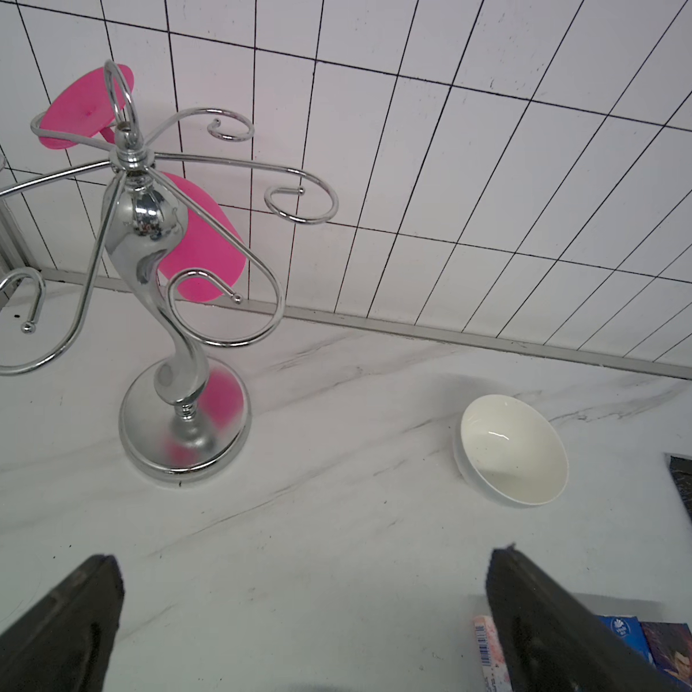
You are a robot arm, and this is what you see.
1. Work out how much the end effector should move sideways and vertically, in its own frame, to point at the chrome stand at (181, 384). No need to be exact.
You'd move 0.11 metres to the left and 0.11 metres down.
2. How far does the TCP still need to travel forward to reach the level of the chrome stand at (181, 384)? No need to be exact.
About 0.26 metres along the axis.
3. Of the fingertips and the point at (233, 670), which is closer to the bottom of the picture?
The point at (233, 670) is closer to the bottom edge than the fingertips.
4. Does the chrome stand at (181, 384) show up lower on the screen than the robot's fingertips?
No.
